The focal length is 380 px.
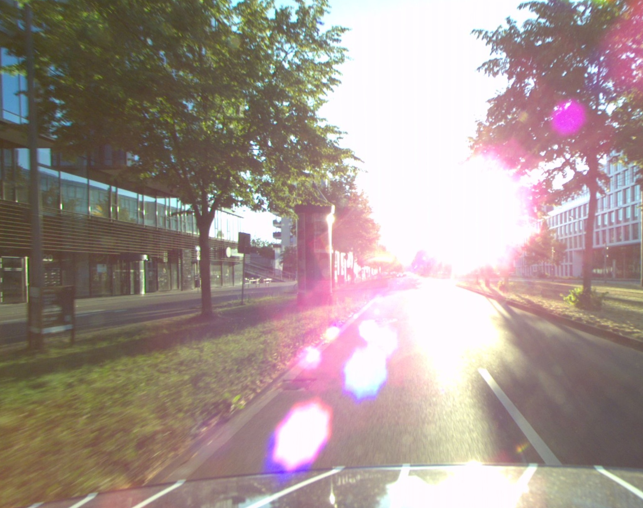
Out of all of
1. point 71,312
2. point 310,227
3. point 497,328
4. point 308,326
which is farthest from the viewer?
point 310,227

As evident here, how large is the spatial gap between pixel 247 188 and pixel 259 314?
4696 mm

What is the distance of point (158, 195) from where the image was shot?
35.4 m

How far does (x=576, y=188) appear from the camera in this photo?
10176mm

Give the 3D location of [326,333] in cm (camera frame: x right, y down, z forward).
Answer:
(22, 195, 930)

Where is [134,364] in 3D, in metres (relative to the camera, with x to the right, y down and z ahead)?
(-3.21, 2.02, 7.63)

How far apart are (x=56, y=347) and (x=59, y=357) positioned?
43.3 inches

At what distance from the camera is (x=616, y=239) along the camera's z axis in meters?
61.5

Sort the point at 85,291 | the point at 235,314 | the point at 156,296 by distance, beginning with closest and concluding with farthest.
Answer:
the point at 235,314 < the point at 85,291 < the point at 156,296

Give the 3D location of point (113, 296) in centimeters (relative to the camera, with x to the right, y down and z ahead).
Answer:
(-1299, 293, 2838)

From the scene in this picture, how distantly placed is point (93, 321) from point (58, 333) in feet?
23.9

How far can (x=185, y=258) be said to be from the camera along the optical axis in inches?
1428

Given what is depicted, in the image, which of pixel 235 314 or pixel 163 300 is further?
pixel 163 300

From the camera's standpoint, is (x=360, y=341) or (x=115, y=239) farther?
(x=115, y=239)

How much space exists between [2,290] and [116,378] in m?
19.2

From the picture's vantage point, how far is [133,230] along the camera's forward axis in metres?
29.7

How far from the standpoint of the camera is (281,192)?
1199cm

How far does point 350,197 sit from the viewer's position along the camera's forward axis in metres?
29.1

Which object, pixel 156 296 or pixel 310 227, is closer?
pixel 310 227

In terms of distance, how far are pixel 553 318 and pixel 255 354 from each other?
823 centimetres

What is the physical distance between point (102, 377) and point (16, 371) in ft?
5.64

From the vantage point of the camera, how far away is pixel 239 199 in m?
14.0

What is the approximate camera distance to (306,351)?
774cm
